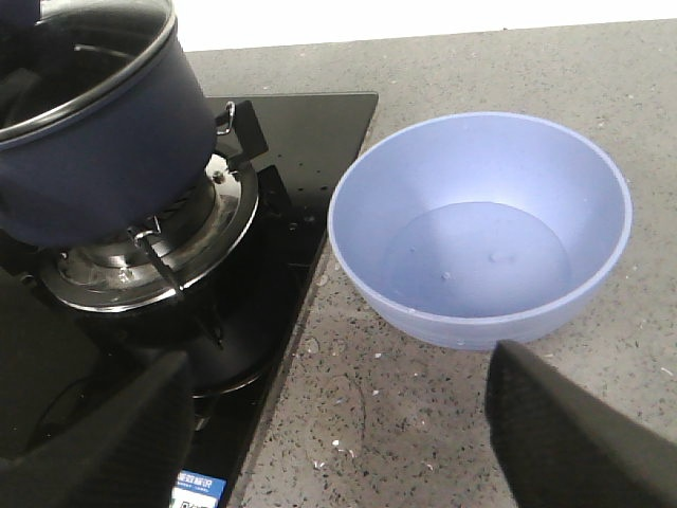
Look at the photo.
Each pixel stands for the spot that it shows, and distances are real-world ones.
est. distance point (x=83, y=112) to point (x=384, y=147): 16.3cm
point (x=83, y=112) distance from viewpoint: 26.1cm
depth reading for point (x=384, y=147): 31.0cm
point (x=402, y=326) → point (x=159, y=118) length: 17.9cm
sensor-to-point (x=420, y=397) distance: 27.8cm
point (x=232, y=170)-point (x=402, y=326) closer to camera: point (x=402, y=326)
